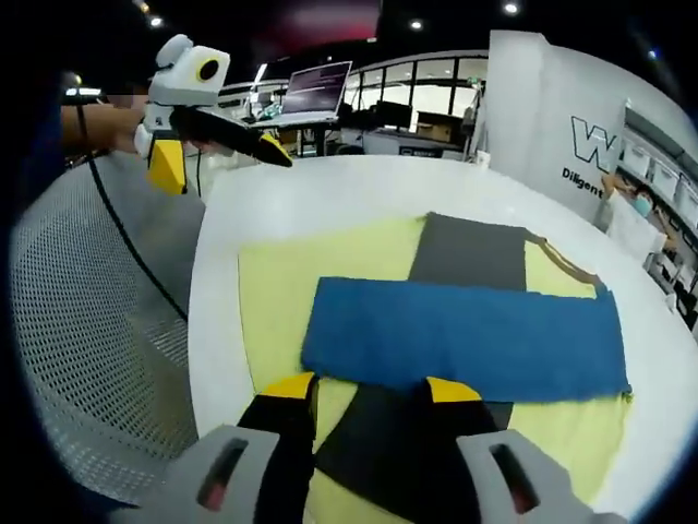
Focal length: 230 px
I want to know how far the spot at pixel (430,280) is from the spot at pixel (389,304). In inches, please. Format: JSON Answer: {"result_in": 2.1}
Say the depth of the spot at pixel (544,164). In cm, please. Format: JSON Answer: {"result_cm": 171.6}
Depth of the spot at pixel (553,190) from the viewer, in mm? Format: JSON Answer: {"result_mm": 1779}
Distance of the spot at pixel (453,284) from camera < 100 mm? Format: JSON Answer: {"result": false}
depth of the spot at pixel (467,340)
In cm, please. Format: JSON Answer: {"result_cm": 14.9}
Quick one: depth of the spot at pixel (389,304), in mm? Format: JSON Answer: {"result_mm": 174}
